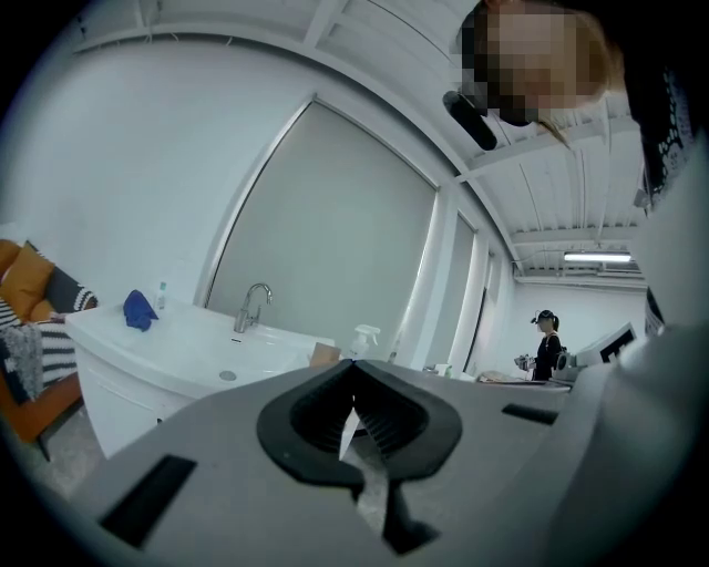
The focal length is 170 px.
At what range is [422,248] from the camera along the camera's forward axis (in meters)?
1.65

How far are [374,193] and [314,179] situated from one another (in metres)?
0.53

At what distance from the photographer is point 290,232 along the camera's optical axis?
100.7 cm

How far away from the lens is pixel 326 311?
115.3 cm

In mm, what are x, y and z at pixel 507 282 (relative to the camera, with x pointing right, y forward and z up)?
(3290, 2815, -30)

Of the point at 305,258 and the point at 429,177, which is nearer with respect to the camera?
the point at 305,258

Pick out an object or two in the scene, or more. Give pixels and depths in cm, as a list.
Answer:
- faucet (242, 321): 68.0 cm

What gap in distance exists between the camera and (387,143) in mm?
1370

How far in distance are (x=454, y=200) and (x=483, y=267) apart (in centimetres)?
112.5

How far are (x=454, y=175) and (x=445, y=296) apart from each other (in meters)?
1.53

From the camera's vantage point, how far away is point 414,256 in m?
1.60

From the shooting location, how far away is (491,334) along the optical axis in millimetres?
2373

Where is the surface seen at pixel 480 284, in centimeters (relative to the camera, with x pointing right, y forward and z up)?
(183.1, 207.7, -3.6)

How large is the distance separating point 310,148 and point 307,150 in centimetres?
2.9

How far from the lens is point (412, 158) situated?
1516 mm

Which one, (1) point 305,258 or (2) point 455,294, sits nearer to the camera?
(1) point 305,258

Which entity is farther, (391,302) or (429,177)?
(429,177)

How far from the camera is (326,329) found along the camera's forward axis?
115.9 cm
